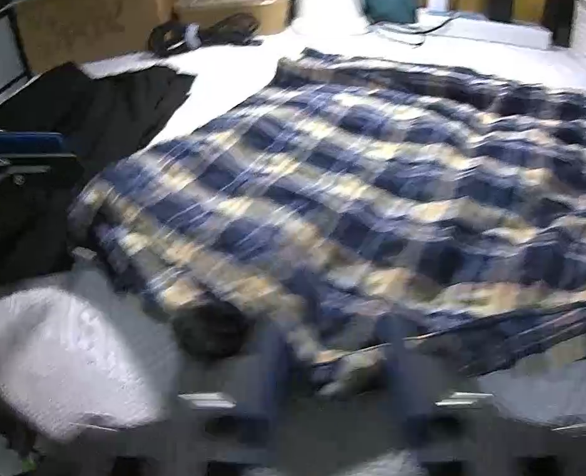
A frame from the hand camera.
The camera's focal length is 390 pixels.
What's the camera depth reading for the spot at (x=538, y=307), in centimeters? A rough figure will do. Somewhere near 12 cm.
I'd like to know the distance between the spot at (x=538, y=307) and the spot at (x=44, y=377). Give it in centimeters. A rough figure will do. Roughly 22 cm.
From where the camera sits, does the spot at (x=44, y=377) lie nearer than the spot at (x=373, y=146)? Return a boolean. True
